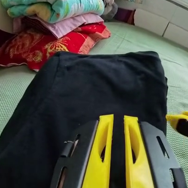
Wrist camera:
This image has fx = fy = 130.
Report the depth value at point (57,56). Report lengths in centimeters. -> 35.5
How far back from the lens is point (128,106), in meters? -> 0.325
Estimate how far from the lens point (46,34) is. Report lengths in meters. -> 0.683
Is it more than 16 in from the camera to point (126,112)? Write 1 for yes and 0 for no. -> 0
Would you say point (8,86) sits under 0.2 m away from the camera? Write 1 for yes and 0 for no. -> 0
